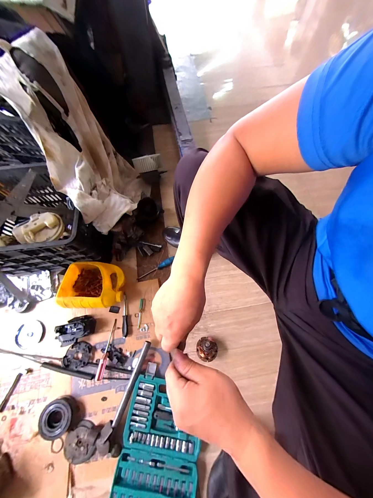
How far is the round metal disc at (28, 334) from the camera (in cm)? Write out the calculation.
Opposite edges: (15, 335), (45, 335)
Physical size across the line of sight ≈ 12.1 cm
Size in the image = 45 − 15 = 30 px
Focal length ≈ 170 px
Distance = focal length × physical size ÷ size in the image = 170 × 12.1 ÷ 30 = 68.6 cm
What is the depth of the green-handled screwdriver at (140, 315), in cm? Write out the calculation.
Opposite edges: (142, 298), (138, 329)
Physical size across the line of sight ≈ 13.1 cm
Size in the image = √((142 − 138)² + (329 − 298)²) = 31 px
Distance = focal length × physical size ÷ size in the image = 170 × 13.1 ÷ 31 = 71.8 cm
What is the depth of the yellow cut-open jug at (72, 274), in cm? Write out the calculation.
Opposite edges: (59, 284), (124, 284)
Physical size across the line of sight ≈ 26.3 cm
Size in the image = 124 − 59 = 65 px
Distance = focal length × physical size ÷ size in the image = 170 × 26.3 ÷ 65 = 68.8 cm
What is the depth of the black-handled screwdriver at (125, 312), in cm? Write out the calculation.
Opposite edges: (125, 294), (125, 337)
Physical size across the line of sight ≈ 17.8 cm
Size in the image = 337 − 294 = 43 px
Distance = focal length × physical size ÷ size in the image = 170 × 17.8 ÷ 43 = 70.4 cm
